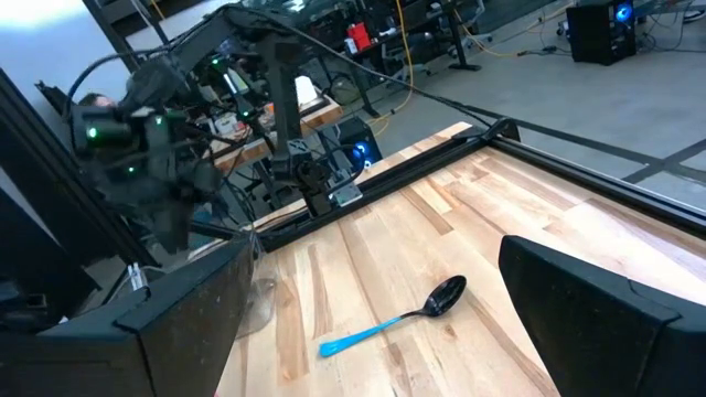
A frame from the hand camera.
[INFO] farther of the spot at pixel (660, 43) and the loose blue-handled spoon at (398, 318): the spot at pixel (660, 43)
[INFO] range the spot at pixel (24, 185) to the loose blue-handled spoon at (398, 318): 4.0 metres
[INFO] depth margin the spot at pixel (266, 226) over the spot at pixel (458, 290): 0.4 metres
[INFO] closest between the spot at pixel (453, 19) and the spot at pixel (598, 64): the spot at pixel (598, 64)
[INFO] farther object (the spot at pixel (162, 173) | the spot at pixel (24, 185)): the spot at pixel (24, 185)
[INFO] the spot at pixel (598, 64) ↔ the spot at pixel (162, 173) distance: 4.0 metres
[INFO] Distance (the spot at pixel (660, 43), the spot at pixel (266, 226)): 3.9 metres
